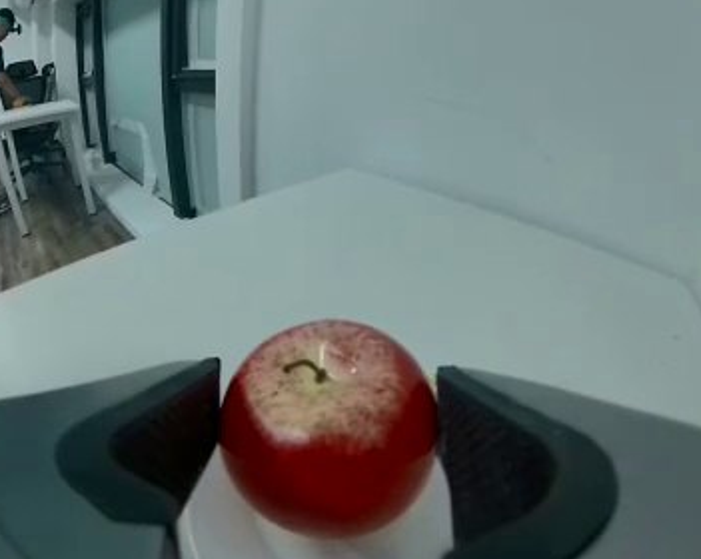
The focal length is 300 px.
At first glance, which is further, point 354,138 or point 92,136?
point 92,136

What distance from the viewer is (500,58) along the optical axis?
1.083ft

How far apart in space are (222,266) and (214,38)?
132.0 cm

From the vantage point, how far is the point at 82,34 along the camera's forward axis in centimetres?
173.6

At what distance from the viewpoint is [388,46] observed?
402 mm

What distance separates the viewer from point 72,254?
1280mm

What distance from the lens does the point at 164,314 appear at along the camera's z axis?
20.9 centimetres

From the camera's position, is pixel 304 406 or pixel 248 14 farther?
pixel 248 14

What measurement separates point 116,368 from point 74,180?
294.7cm

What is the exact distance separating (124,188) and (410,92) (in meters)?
2.273

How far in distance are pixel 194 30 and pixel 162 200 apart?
3.672 ft

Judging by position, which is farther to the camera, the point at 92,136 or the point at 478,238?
the point at 92,136

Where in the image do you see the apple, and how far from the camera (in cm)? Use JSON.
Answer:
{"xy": [330, 420], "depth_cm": 7.6}

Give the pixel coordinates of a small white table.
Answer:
(40, 116)

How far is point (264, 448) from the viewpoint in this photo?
7.5 centimetres

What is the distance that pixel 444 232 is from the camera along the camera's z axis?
1.190ft

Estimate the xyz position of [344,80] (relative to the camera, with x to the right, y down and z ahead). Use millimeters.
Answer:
(-7, -362, 474)

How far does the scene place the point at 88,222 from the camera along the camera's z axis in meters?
1.527

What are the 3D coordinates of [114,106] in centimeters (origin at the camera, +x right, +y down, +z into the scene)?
(-196.3, -134.9, 178.4)
